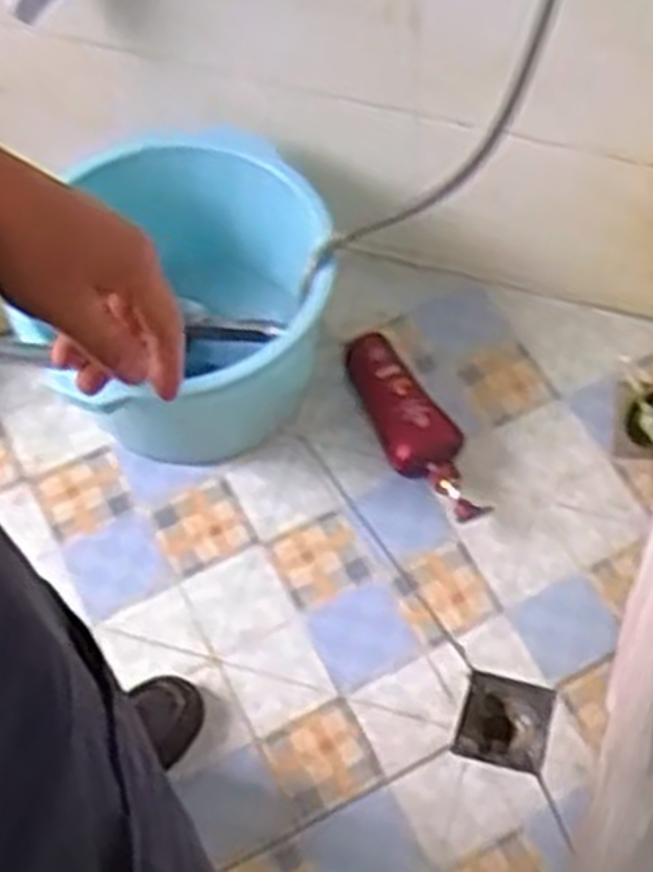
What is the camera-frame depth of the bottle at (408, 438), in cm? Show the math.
Edges: (346, 344), (482, 516)
Physical span across the view ≈ 27.1 cm
Span in the image = √((482 − 346)² + (516 − 344)²) = 219 px
Focal length ≈ 1190 px
Distance = focal length × physical span / span in the image = 1190 × 27.1 / 219 = 147.3 cm
